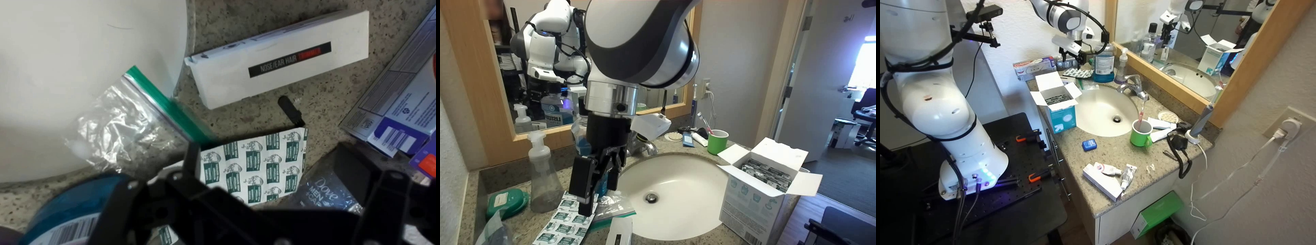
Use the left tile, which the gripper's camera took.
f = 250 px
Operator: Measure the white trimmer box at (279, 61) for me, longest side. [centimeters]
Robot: 15.7 cm
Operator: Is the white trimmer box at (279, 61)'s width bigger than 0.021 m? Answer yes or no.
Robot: yes
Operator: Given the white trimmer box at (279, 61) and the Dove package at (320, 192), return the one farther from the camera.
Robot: the Dove package
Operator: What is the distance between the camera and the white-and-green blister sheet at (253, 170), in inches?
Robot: 11.2 in
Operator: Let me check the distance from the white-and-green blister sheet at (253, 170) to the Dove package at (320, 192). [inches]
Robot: 3.4 in
